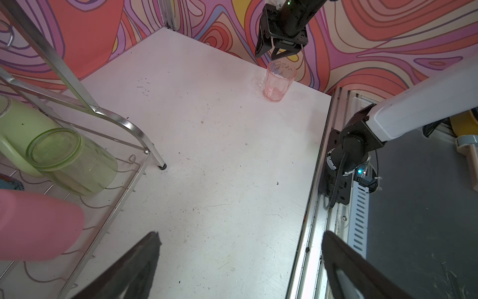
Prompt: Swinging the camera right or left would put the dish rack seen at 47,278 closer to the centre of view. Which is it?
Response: left

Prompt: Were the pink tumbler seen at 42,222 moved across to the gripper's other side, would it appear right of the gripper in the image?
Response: yes

